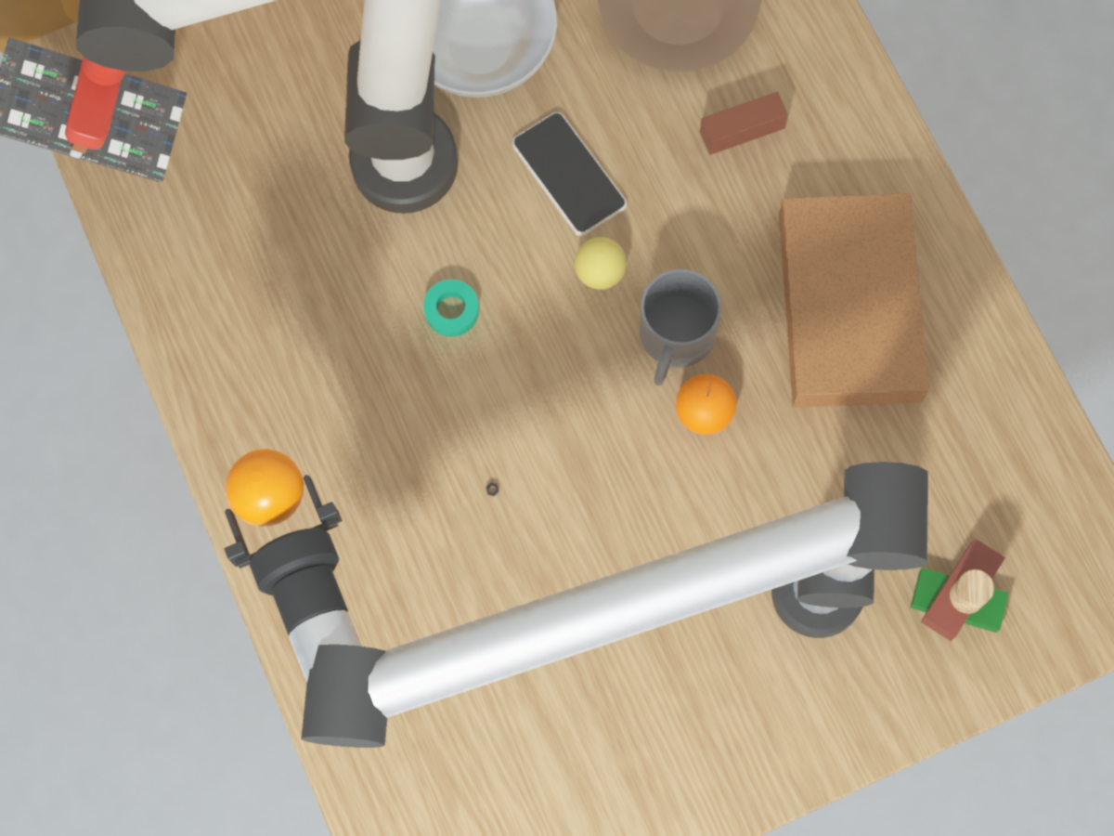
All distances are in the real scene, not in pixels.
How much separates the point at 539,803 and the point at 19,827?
124.9 cm

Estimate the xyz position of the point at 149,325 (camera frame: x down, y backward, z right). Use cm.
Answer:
(-10.2, -211.2, -44.8)

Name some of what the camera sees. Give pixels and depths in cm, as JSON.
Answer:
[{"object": "mug", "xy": [679, 320], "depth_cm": 209.9}, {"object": "cylinder", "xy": [971, 591], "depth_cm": 191.8}]

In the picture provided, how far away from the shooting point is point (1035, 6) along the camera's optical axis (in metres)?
3.253

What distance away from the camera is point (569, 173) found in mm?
2145

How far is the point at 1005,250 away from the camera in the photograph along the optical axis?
3.131m

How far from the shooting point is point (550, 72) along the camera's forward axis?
7.182 ft

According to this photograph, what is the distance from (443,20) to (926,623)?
0.869m

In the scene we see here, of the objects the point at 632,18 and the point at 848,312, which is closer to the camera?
the point at 848,312

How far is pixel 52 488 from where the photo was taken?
304.5 centimetres

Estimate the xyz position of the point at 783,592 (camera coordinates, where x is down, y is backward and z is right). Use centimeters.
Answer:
(18.0, -198.2, 23.4)

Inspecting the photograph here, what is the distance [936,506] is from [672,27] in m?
0.625

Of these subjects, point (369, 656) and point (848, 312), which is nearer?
point (369, 656)

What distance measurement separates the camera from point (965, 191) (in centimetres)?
316.1

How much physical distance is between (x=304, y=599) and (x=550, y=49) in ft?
2.474

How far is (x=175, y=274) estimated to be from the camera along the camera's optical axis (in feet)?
6.982

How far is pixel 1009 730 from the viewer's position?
2914mm

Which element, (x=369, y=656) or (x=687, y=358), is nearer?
(x=369, y=656)
